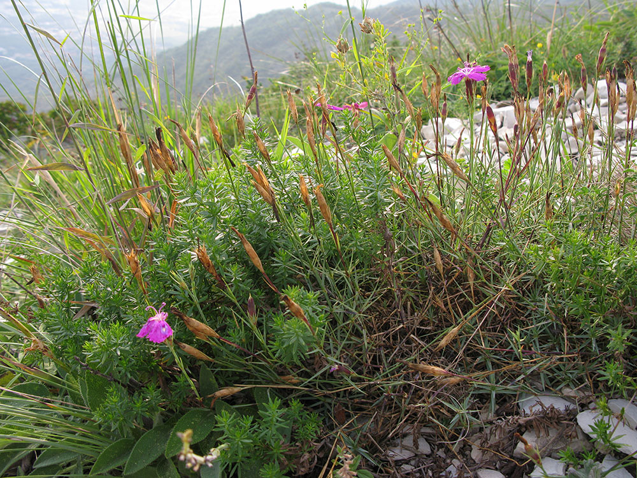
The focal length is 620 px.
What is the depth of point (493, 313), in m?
0.402
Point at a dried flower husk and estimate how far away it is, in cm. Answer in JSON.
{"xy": [127, 155], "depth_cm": 39.2}
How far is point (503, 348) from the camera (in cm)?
39.6
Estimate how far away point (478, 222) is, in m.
0.443
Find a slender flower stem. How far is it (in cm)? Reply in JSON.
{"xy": [181, 366], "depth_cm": 32.1}
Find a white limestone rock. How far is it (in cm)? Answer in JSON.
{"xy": [543, 403], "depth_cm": 36.5}
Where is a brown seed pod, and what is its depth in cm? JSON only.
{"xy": [195, 325], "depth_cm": 31.5}
